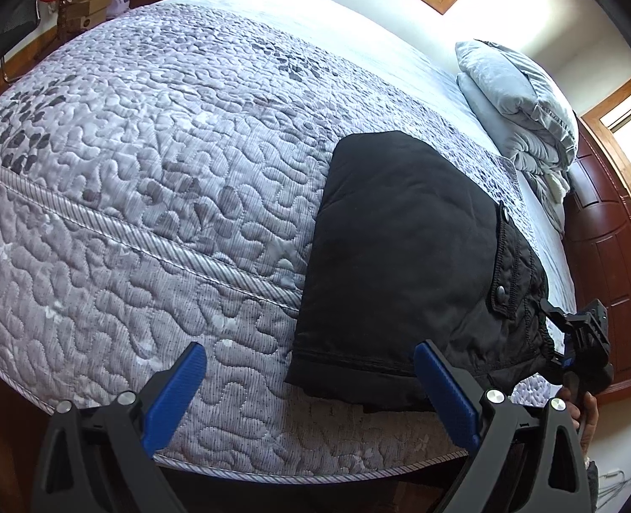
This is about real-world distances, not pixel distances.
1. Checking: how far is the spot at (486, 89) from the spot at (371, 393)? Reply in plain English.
~127.7 cm
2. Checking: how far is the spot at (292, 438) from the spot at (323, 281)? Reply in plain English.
~11.7 cm
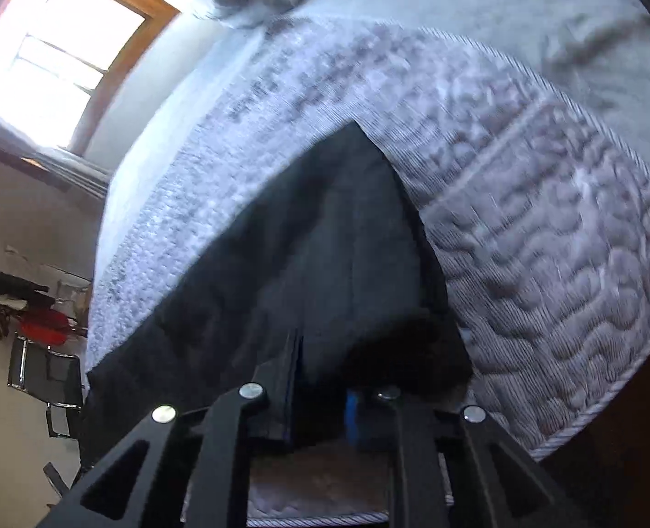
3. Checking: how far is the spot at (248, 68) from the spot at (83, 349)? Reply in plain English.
~260.7 cm
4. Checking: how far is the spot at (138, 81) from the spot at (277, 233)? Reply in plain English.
~211.7 cm
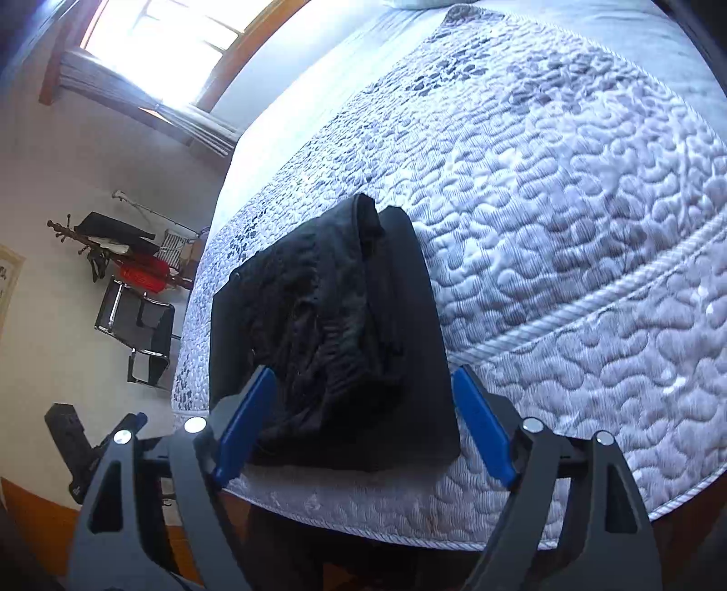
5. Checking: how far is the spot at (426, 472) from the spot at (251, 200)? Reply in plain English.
~83.7 cm
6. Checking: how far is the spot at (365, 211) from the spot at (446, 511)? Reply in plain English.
~25.2 cm
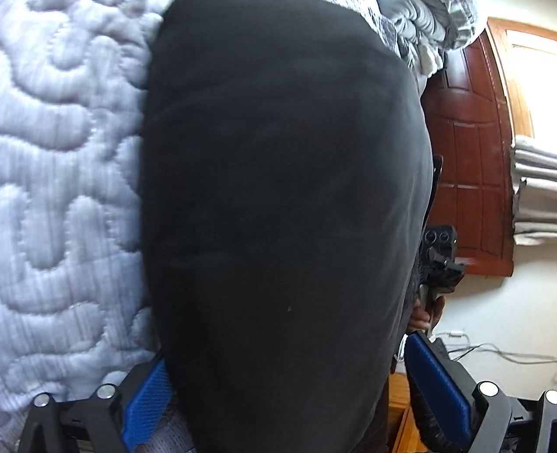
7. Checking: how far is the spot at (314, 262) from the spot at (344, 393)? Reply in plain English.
~5.6 cm
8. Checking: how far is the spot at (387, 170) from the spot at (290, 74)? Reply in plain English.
~4.3 cm
